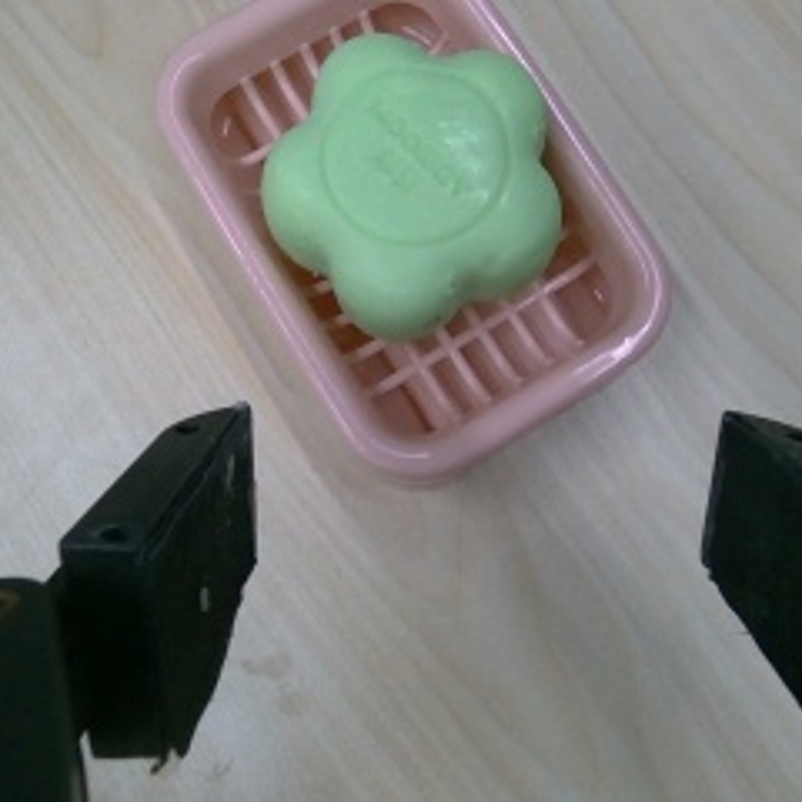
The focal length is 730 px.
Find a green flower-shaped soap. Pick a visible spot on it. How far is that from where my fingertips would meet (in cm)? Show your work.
Where the fingertips would meet: at (467, 442), depth ≈ 11.2 cm
Green flower-shaped soap: at (412, 178), depth ≈ 14.7 cm
Forward = object depth - fingertip depth = 14.7 - 11.2 = 3.5 cm
Right of the fingertips ≈ -0.8 cm
Down from the fingertips ≈ -5.1 cm
Straight-line distance = √(forward² + right² + down²) = √(3.5² + (-0.8)² + (-5.1)²) = 6.2 cm
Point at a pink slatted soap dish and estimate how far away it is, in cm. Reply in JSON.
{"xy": [613, 342], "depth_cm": 16.5}
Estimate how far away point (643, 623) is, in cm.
18.9
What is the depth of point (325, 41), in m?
0.188
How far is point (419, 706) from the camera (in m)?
0.186
